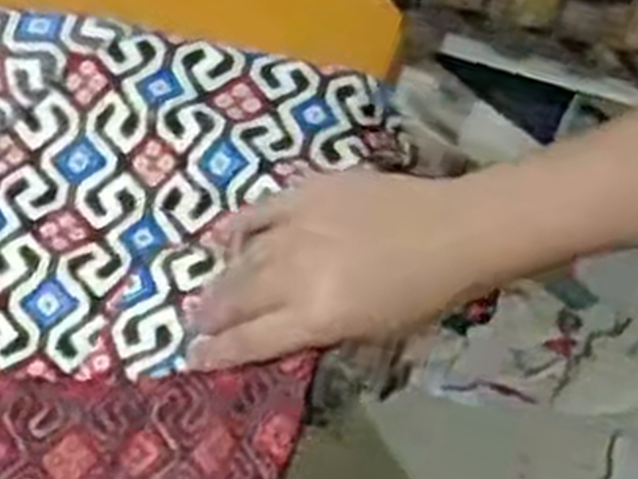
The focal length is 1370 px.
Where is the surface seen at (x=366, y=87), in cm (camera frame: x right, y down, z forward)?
(2.4, -7.7, 69.6)

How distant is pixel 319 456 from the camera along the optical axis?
1.321 meters

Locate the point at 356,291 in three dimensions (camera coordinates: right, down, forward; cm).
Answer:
(1.5, 2.1, 54.0)

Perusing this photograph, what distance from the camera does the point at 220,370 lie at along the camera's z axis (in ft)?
1.965

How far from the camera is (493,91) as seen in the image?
141.4cm

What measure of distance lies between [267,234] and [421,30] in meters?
0.738

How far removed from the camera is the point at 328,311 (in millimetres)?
549

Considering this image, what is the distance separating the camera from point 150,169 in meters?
0.678

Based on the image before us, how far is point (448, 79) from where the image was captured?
55.34 inches

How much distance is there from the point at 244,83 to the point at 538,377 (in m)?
0.738

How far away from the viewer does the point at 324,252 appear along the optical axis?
544 mm

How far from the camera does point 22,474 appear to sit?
2.030ft

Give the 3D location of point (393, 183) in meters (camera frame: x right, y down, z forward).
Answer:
(0.031, -0.023, 0.562)

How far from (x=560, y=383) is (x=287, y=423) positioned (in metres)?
0.821

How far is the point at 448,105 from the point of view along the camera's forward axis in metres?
1.419

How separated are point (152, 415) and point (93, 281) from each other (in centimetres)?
8.3

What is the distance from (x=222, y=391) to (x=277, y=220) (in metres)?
0.077

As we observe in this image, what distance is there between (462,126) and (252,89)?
76.1cm
